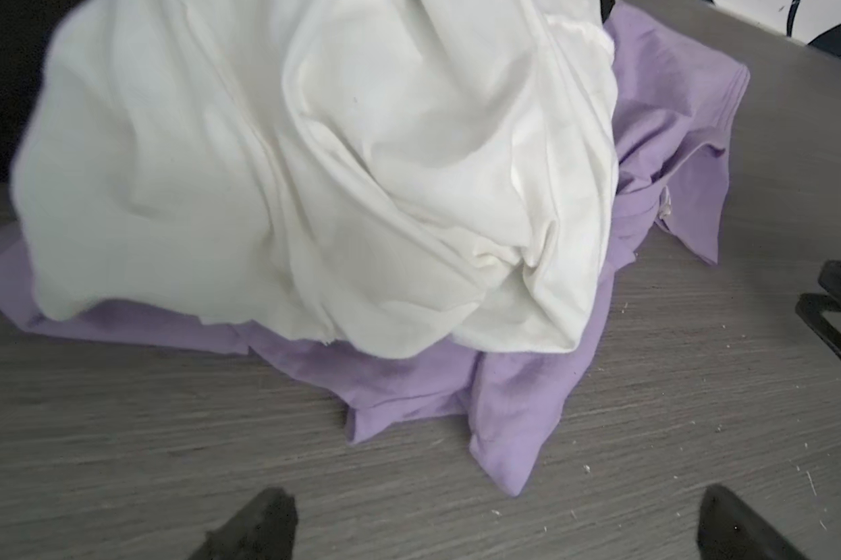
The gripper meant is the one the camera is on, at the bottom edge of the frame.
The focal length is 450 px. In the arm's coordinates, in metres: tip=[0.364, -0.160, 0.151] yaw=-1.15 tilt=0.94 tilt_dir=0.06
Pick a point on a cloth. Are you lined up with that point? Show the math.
Cloth: at (318, 147)
Going straight down, the gripper lands at: (352, 490)
Offset right in the picture ≈ -0.040 m
Offset up in the picture ≈ 0.103 m
Picture right, in the arm's axes = (cos(yaw), sin(yaw)) = (cos(-1.15), sin(-1.15)) = (0.408, -0.913)
Picture up, in the arm's axes = (-sin(yaw), cos(yaw)) = (0.913, 0.408)
Move = offset right × picture right + offset up × picture up = -0.040 × (0.408, -0.913) + 0.103 × (0.913, 0.408) = (0.078, 0.079) m
Target = tip + move = (0.364, -0.160) + (0.078, 0.079) = (0.442, -0.081) m
Length of the move = √(0.078² + 0.079²) = 0.111 m
Lined up (within 0.02 m)? 0.111 ≥ 0.02, so no
